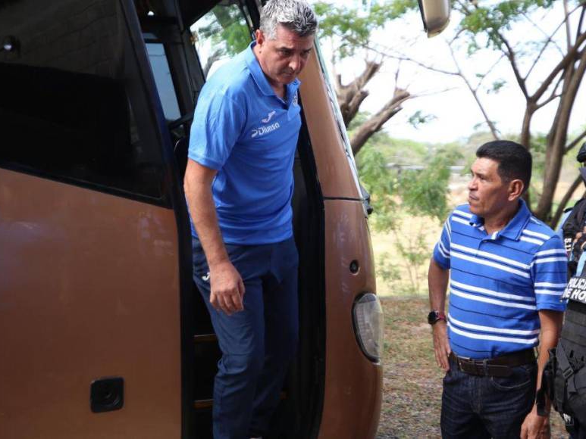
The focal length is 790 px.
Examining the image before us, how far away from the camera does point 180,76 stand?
362 centimetres

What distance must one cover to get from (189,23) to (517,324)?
6.50 ft

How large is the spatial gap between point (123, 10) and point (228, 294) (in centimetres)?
96

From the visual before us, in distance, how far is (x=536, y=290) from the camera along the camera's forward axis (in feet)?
8.56

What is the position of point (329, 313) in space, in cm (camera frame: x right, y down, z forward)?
(13, 35, 290)

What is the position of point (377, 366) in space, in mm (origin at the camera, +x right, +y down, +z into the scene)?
(322, 560, 3016)

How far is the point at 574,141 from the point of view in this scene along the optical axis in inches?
314

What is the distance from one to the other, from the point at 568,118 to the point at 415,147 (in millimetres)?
6275

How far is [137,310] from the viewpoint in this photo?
2.42 meters

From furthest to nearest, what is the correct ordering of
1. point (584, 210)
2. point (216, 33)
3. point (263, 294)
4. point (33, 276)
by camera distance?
point (584, 210), point (216, 33), point (263, 294), point (33, 276)

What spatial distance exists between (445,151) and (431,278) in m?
8.24

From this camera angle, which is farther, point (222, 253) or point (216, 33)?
point (216, 33)

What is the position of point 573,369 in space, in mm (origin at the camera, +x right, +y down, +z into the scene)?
(816, 439, 2341)

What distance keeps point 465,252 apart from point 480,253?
0.07 metres

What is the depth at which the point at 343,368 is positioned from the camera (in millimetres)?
2908

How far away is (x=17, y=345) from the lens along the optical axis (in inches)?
89.2

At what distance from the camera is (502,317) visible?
2.69m

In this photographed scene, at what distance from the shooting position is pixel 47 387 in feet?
7.58

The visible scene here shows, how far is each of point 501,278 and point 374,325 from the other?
0.56 meters

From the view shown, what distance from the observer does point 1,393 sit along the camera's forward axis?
7.38 ft

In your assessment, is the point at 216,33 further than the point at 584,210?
No

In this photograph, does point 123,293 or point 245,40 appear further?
point 245,40

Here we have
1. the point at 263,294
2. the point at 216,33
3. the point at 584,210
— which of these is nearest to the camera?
the point at 263,294
